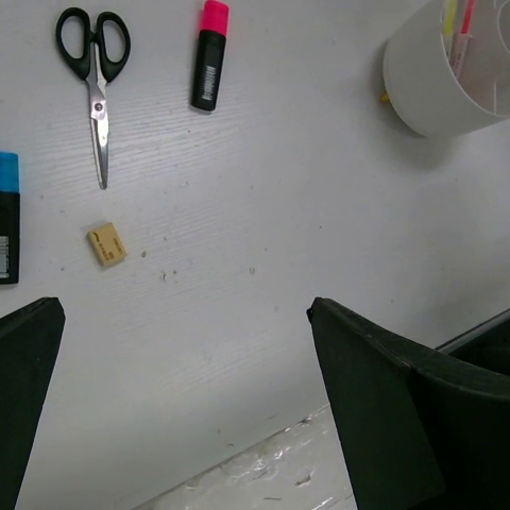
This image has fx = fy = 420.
Tell me the along-axis distance from the gripper's tips to the tan eraser at (108, 247). I need it in cm. Say it as you would aloud.
fifteen centimetres
How far do I shift left or right to line up with the pink-red cap at (215, 21) (cm)? Say it as you would aloud.
two centimetres right
How far must the end effector move forward until its tips are level with the blue-capped marker at (0, 165) (cm)? Say it as you would aloud.
eighteen centimetres
Am I, at my fingertips, closer than 60 centimetres to the pink-capped black marker at (210, 61)? Answer yes or no.
yes
How far does the scissors at (108, 69) sit to either side of the jaws (cm)? Say it as you would aloud.
eight centimetres left
